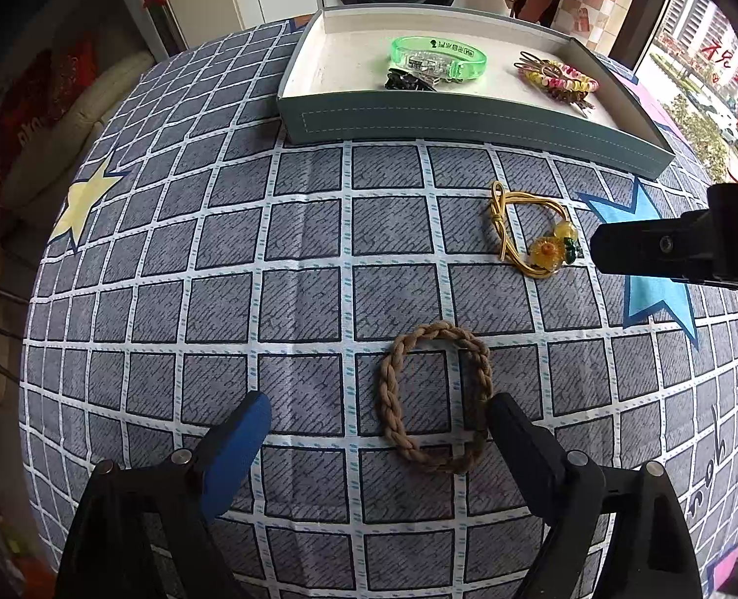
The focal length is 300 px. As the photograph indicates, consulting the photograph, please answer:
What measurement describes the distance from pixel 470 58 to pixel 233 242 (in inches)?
8.03

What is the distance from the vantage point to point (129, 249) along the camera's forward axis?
0.151 meters

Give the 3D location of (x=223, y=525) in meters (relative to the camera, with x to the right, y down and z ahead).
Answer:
(-0.068, 0.102, 0.098)

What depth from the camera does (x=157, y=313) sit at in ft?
0.443

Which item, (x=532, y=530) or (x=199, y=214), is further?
(x=199, y=214)

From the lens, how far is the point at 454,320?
125 millimetres

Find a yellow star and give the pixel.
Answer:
(82,206)

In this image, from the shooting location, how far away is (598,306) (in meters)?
0.123

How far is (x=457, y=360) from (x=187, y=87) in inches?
14.13

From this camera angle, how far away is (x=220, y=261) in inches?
5.56

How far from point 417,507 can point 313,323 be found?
0.090m

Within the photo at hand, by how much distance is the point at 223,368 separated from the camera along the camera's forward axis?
0.124 meters

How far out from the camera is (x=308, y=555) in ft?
0.308

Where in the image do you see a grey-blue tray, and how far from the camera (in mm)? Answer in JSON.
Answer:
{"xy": [472, 123], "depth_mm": 147}

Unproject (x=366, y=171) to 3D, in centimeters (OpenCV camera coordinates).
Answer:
(-0.2, -6.9, 15.4)

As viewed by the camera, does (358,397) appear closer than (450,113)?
Yes

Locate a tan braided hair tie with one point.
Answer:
[436, 397]

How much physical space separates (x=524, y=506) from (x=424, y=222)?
0.141 m

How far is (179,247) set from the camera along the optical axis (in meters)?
0.148

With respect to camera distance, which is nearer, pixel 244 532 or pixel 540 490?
pixel 540 490
